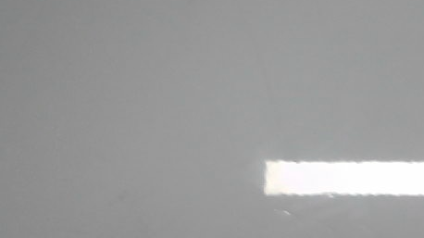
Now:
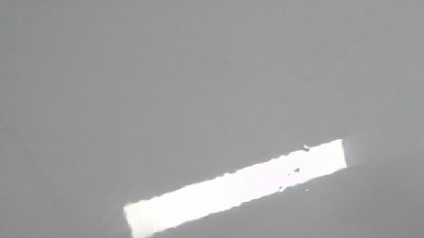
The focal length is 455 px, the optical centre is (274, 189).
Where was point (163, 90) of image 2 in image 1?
[390, 62]
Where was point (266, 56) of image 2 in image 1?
out of view
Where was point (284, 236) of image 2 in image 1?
out of view
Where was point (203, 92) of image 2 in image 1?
out of view
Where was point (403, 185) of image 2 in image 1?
out of view
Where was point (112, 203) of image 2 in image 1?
[322, 147]
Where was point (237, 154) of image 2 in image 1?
out of view
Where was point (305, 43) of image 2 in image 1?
out of view
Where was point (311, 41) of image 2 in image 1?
out of view
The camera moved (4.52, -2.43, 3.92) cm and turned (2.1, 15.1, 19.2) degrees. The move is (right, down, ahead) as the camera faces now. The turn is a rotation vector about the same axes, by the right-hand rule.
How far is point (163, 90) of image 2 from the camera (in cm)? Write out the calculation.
Same point in image 1: (390, 62)
Lens distortion: small
Without the rotation = (390, 62) rotated by (-2.1, -15.1, -19.2) degrees = (226, 71)
Disparity in x = 226 − 163 = 63 px
Pixels from centre = 226 − 274 = -48 px
Depth = (focal length × move right − pixels from centre × move ahead) ÷ disparity = (455 × 4.52 − (-48) × 3.92) ÷ 63 = (2056.6 − (-188.16)) ÷ 63 = 2244.76 ÷ 63 = 35.6 cm
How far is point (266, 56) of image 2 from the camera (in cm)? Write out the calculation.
Same point in image 1: out of view, so can't triangulate
Estimated depth ≈ 40.1 cm
